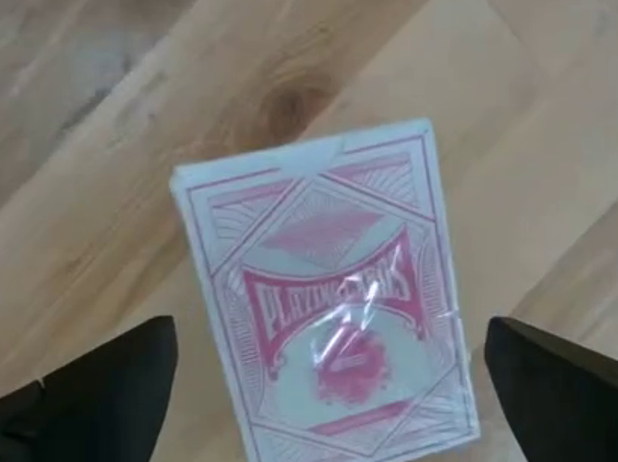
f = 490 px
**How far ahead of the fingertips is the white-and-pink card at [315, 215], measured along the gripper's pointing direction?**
2.0 cm

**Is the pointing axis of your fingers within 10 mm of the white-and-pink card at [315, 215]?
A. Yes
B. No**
B.

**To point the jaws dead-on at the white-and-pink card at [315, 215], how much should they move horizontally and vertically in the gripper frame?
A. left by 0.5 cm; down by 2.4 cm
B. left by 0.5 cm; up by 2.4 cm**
B.

